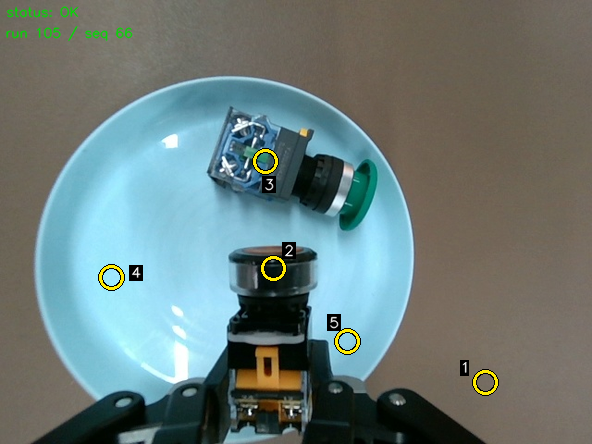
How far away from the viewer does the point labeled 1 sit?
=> about 9.2 inches
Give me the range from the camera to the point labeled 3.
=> about 6.5 inches
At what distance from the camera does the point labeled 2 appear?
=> about 5.0 inches
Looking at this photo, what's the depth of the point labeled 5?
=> about 8.1 inches
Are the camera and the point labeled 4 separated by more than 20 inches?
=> no
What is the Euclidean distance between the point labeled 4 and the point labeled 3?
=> about 3.8 inches
